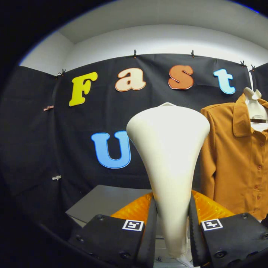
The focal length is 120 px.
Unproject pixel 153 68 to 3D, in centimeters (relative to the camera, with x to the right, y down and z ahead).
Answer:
(10.7, -59.3, 83.4)

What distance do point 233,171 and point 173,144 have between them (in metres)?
0.33

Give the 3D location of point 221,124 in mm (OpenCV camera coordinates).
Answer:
(252, -37, 290)

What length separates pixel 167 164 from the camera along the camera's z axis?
10.2 centimetres

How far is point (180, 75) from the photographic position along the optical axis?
0.80 metres

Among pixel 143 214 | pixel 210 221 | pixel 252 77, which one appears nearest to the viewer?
pixel 210 221

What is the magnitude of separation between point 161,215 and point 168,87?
2.985ft

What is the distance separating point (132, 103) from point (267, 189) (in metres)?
0.97

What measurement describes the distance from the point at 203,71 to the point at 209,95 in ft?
0.88

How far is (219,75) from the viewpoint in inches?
29.34

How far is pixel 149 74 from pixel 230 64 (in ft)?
2.67

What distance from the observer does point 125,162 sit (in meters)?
0.89

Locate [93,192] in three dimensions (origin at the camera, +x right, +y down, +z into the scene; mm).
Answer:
(-227, 320, 531)

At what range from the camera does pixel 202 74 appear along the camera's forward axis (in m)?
0.77

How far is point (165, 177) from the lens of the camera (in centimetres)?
10.1

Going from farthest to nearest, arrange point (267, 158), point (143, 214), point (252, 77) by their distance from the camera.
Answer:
point (252, 77) → point (267, 158) → point (143, 214)

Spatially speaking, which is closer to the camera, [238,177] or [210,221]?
[210,221]

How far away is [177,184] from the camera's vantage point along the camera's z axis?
0.10 metres

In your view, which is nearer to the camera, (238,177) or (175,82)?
(238,177)

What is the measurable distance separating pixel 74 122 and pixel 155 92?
28.00 inches

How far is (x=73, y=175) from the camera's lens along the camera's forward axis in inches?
39.03

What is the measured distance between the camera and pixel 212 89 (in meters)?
0.77

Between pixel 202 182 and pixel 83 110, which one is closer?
pixel 202 182
